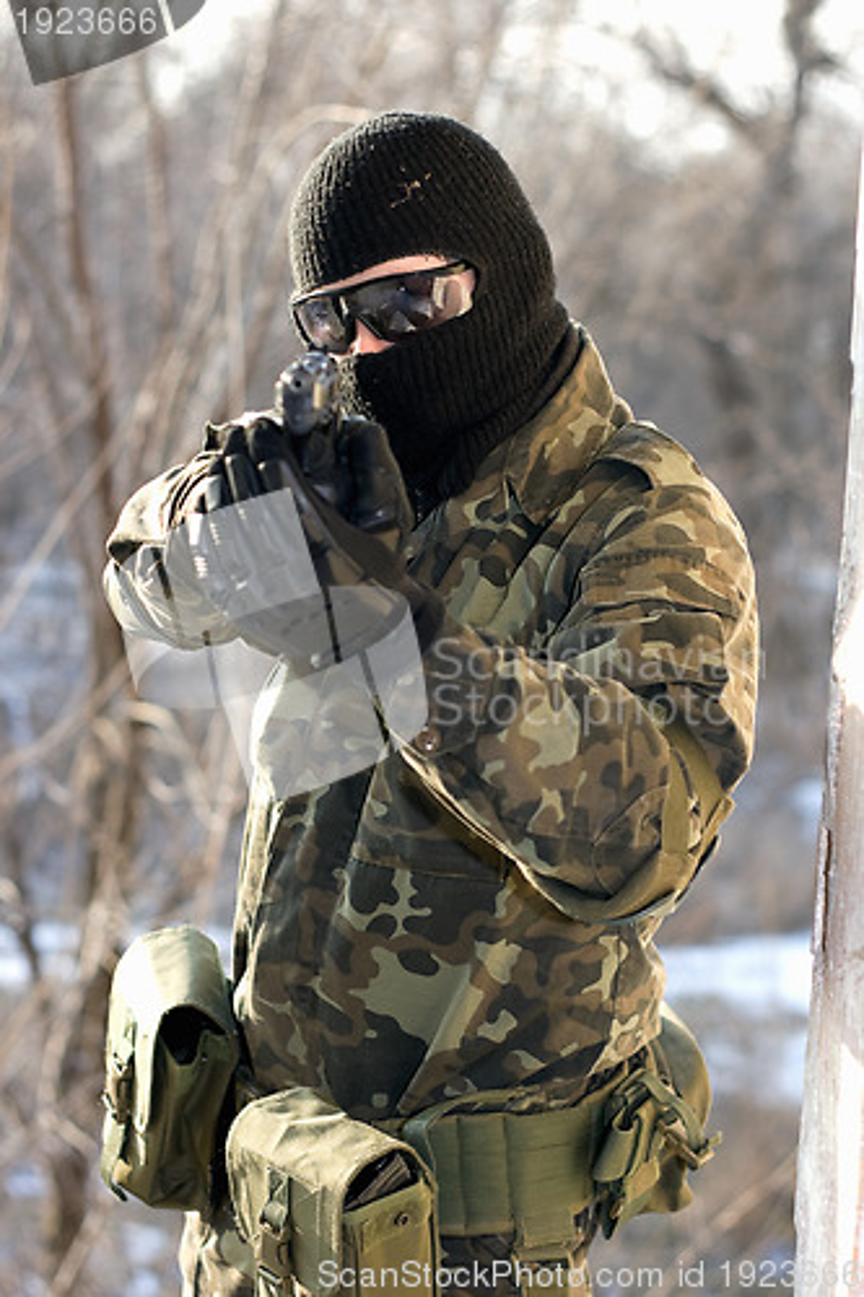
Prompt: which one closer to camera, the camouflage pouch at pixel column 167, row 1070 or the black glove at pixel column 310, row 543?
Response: black glove

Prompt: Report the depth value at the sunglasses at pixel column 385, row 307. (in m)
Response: 1.7

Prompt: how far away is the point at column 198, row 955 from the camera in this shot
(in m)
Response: 2.0

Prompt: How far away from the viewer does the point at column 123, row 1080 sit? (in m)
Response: 1.9

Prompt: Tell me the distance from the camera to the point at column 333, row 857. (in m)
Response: 1.8

